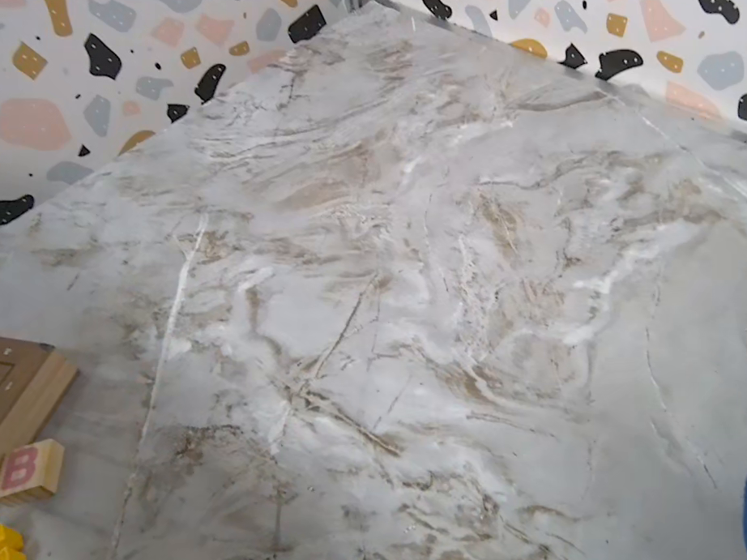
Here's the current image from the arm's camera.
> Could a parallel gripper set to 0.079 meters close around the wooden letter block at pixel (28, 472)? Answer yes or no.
Yes.
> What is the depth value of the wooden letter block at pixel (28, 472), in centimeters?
Roughly 33.3 centimeters.
